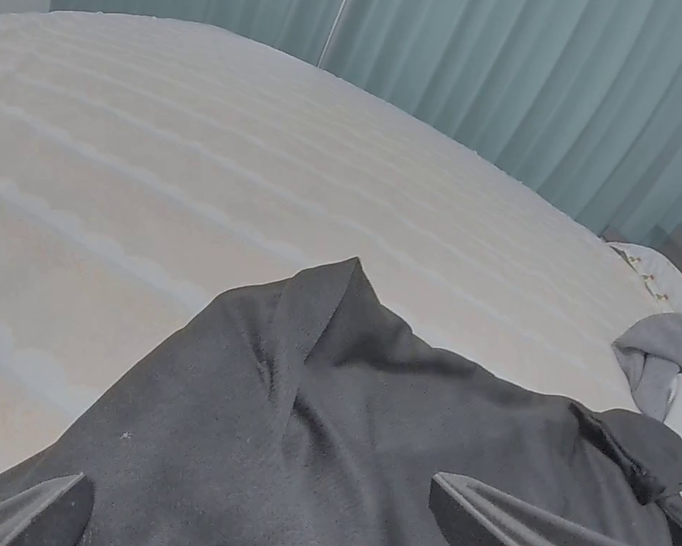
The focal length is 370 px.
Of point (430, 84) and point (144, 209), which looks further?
point (430, 84)

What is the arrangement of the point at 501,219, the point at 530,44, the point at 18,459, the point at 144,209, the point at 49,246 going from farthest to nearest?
the point at 530,44, the point at 501,219, the point at 144,209, the point at 49,246, the point at 18,459

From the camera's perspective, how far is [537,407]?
8.91 inches

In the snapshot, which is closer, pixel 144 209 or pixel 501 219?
pixel 144 209

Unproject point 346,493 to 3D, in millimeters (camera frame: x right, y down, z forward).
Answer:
(5, 80, 123)

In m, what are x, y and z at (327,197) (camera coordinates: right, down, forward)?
(-0.011, -0.067, 0.328)

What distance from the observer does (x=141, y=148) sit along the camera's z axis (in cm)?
25.5

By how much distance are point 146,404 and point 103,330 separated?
0.053m

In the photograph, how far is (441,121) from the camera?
4.606 feet

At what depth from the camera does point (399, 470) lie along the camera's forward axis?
145 mm

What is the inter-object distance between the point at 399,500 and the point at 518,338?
21.3cm

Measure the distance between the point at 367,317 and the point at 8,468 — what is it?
16.1 centimetres

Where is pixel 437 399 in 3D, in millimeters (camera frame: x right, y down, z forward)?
(53, 66, 192)

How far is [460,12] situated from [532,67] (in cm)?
31.8

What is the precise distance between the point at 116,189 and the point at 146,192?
0.067 ft

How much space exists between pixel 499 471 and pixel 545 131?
58.37 inches

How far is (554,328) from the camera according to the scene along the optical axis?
1.189 ft

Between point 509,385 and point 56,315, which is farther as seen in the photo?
point 509,385

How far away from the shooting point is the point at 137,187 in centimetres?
21.6

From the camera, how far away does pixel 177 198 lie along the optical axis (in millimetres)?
227

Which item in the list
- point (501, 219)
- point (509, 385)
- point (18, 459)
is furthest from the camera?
point (501, 219)

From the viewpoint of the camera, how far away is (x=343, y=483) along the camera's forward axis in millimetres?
125

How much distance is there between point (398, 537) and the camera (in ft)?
0.403
